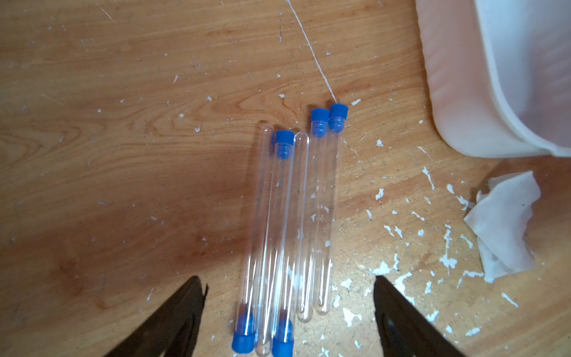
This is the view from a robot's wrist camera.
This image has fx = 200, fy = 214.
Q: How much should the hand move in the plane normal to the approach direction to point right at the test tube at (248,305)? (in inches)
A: left by 1.2 in and down by 2.8 in
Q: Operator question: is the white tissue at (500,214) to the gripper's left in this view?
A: no
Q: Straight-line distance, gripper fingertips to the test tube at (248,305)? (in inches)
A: 3.3 in
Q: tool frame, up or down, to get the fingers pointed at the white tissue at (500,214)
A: down
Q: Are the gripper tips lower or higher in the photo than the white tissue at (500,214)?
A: lower
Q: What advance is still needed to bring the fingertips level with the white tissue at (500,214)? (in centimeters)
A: 9.1 cm
